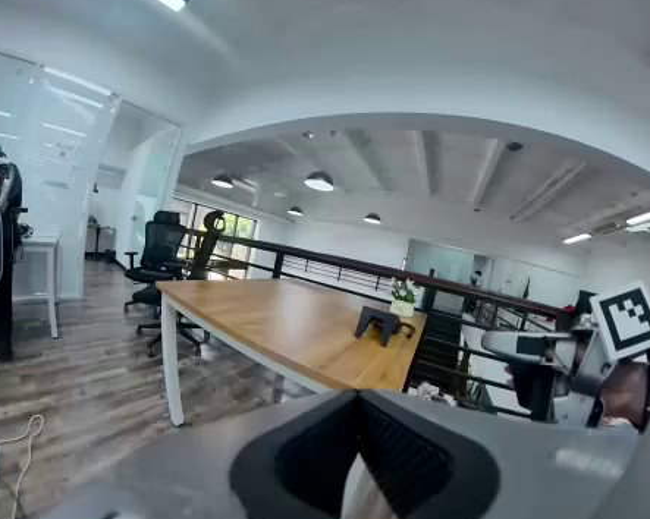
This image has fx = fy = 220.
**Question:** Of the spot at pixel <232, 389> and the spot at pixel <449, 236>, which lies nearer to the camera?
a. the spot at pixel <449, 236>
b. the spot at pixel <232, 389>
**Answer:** b. the spot at pixel <232, 389>

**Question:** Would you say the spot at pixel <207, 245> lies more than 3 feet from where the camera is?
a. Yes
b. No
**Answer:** a. Yes

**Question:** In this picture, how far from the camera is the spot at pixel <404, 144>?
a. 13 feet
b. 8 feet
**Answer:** a. 13 feet

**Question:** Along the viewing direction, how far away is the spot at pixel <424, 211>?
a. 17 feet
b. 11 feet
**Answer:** a. 17 feet

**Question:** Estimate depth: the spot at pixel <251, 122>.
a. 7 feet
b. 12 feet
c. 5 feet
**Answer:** a. 7 feet

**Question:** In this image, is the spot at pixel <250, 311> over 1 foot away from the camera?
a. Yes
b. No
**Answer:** a. Yes

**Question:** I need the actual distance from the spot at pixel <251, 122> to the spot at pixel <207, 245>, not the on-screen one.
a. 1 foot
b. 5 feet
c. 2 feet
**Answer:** b. 5 feet

